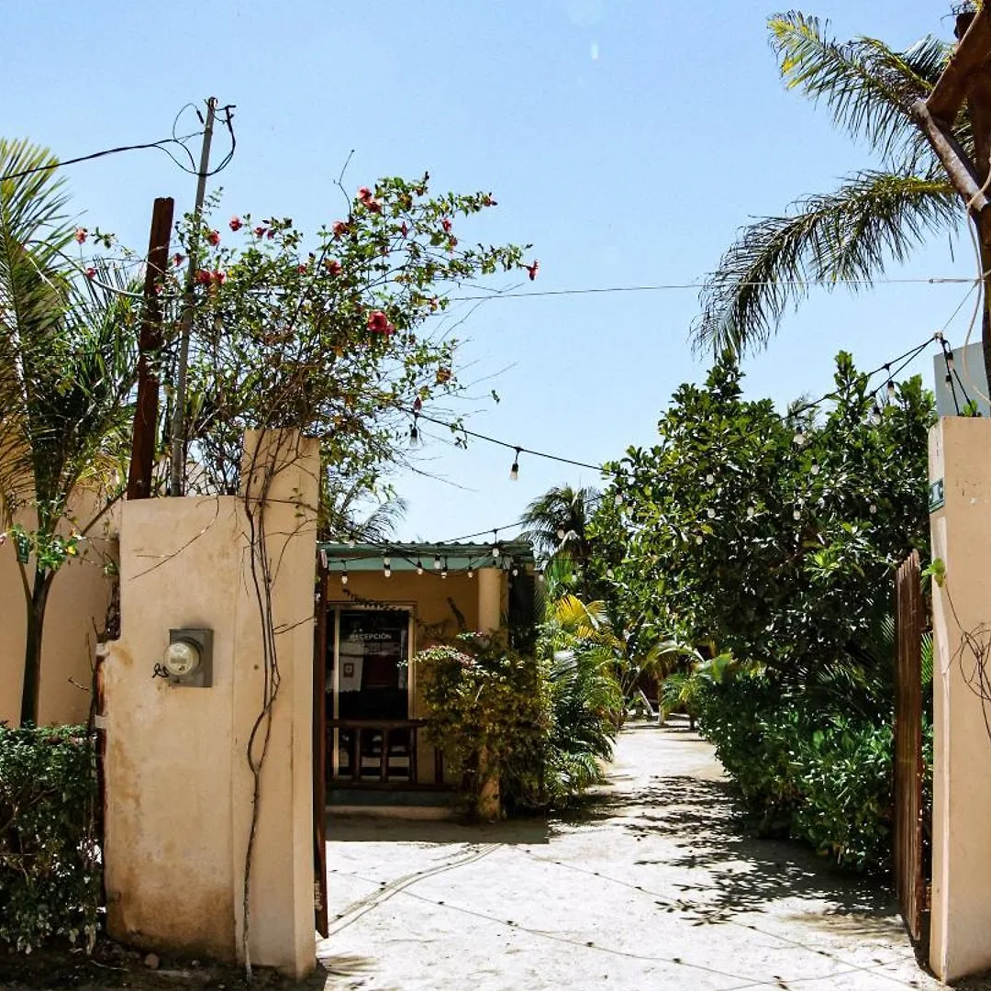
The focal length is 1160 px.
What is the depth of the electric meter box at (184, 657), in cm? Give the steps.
Edge pixels: (187, 627), (187, 687)
Physical size ≈ 31.8 cm
Size in the image = 687 - 627 = 60 px
Distance from the camera = focal length * physical size / size in the image = 1160 * 31.8 / 60 = 614.8 cm
